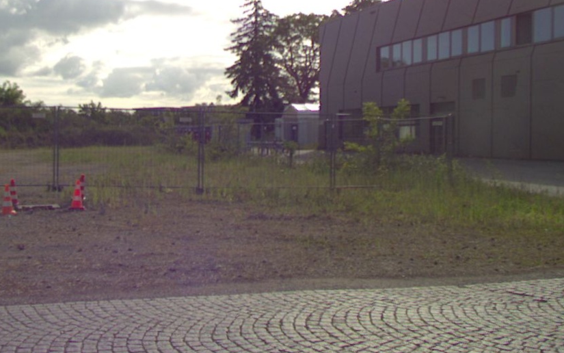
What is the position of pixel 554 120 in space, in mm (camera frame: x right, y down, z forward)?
(12229, -2572, 33532)

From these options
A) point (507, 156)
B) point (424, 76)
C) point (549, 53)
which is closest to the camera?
point (549, 53)

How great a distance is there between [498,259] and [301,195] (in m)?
7.55

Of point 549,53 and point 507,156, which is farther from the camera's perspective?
point 507,156

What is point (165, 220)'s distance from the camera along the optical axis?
11316 mm

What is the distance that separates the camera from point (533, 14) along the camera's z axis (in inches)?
1432

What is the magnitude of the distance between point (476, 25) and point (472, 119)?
4930 millimetres

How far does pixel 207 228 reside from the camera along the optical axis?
426 inches

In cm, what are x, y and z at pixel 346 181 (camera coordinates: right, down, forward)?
(176, 13, 1987)

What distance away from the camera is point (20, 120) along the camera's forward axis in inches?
2629

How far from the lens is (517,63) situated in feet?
118

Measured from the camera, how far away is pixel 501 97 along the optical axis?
120ft

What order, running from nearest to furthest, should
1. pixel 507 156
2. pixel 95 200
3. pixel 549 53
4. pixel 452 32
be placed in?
1. pixel 95 200
2. pixel 549 53
3. pixel 507 156
4. pixel 452 32

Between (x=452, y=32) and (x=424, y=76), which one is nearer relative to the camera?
(x=452, y=32)

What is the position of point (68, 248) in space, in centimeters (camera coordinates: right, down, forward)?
(-277, 92, 863)

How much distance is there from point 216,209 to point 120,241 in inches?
168

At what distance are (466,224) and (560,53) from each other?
78.8 feet

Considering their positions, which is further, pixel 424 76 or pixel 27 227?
pixel 424 76

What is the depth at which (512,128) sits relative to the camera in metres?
36.1

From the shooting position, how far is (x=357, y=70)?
1974 inches

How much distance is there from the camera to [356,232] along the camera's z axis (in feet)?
35.5

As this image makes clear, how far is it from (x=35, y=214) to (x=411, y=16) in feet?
119

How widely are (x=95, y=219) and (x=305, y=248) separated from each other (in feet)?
12.6
